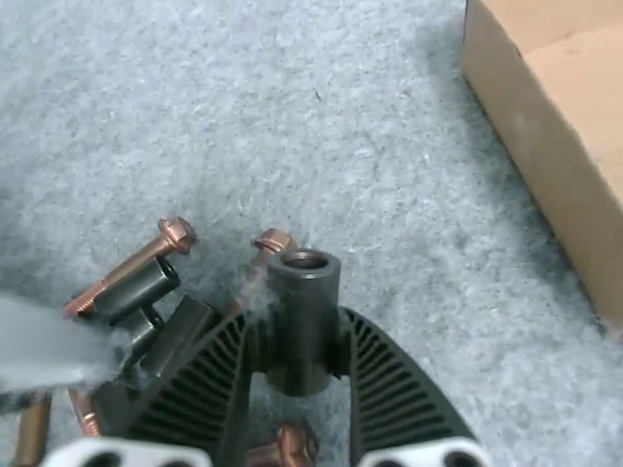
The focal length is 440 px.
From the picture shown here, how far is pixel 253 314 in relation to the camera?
0.119m

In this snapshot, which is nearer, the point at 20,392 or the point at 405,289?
the point at 20,392

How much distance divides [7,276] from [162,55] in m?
0.163

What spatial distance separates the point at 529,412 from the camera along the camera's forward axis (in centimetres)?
14.5

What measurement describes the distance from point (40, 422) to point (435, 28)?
27.1cm

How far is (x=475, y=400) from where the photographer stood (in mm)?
149

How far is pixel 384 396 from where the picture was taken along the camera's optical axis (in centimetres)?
9.1

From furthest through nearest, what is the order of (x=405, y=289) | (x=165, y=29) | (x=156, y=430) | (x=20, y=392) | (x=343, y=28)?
(x=165, y=29) → (x=343, y=28) → (x=405, y=289) → (x=20, y=392) → (x=156, y=430)

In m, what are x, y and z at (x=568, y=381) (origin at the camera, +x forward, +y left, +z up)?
(0.147, -0.082, -0.049)

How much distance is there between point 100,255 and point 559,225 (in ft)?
0.685

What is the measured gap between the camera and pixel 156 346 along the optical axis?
179mm

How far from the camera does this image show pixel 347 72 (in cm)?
24.1

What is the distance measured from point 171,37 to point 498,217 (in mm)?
243

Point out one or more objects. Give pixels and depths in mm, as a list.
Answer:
- dark sleeve (303, 306): 112 mm

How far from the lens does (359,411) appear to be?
88 mm

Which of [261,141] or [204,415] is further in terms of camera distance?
[261,141]

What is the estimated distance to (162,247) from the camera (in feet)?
0.669

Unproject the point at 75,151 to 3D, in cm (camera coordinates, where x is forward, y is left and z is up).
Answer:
(26.4, 14.8, 5.0)
